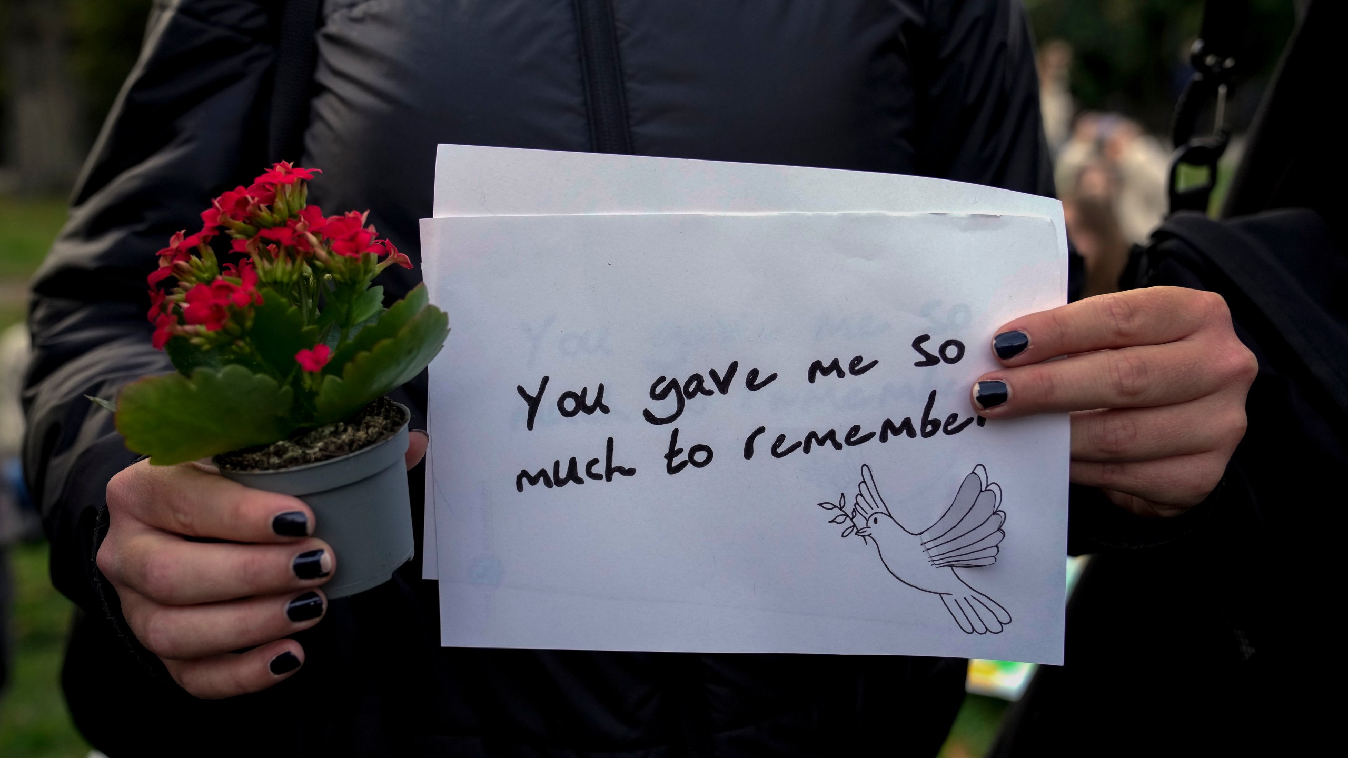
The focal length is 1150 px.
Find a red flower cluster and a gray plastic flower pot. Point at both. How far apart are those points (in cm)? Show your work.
Red flower cluster: at (263, 251), depth ≈ 33.8 cm
Gray plastic flower pot: at (354, 509), depth ≈ 35.6 cm
Offset in the image plane ≈ 8.1 cm
Depth offset = 35.6 − 33.8 = 1.8 cm
Distance = √(offset in the image plane² + depth offset²) = √(8.1² + 1.8²) = 8.3 cm
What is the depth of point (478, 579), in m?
0.421
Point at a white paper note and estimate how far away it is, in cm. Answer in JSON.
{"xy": [681, 193], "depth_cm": 40.5}
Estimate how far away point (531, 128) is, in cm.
43.2
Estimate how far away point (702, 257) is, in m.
0.410
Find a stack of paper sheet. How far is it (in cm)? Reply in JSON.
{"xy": [735, 410], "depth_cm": 41.7}
